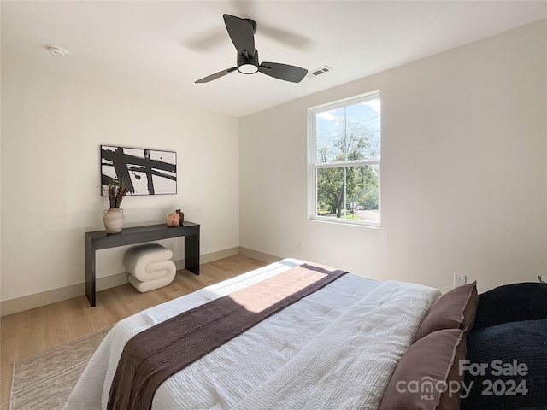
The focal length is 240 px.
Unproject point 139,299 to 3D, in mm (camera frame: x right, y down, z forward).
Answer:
(-1573, 1111, 2805)

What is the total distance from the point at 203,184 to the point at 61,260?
2.07 m

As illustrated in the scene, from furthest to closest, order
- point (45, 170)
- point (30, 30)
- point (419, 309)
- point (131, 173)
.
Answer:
point (131, 173)
point (45, 170)
point (30, 30)
point (419, 309)

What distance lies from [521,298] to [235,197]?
13.1ft

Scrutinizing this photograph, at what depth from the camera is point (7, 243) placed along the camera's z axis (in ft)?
7.98

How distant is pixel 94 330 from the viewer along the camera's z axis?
220cm

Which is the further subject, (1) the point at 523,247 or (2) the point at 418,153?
(2) the point at 418,153

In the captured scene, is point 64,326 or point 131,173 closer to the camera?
point 64,326

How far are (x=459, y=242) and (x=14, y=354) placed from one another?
3954 millimetres

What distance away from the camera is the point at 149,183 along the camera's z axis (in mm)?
3379

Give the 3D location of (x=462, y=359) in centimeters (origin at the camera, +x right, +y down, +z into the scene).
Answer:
(61, 50, 77)

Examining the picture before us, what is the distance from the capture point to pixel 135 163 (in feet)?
10.6

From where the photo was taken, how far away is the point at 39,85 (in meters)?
2.56

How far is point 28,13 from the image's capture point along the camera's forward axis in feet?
5.74

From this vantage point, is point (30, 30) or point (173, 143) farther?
point (173, 143)

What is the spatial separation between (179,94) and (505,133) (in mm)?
3669

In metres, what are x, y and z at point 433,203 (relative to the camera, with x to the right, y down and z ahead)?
(1.65, -0.01, 2.46)

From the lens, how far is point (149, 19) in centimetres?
183

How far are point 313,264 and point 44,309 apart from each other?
2.90 meters

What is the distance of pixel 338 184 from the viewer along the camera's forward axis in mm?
3303

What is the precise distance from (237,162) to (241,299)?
338 centimetres

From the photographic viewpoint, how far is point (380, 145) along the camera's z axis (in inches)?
110

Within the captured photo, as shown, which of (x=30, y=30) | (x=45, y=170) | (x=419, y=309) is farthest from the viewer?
(x=45, y=170)
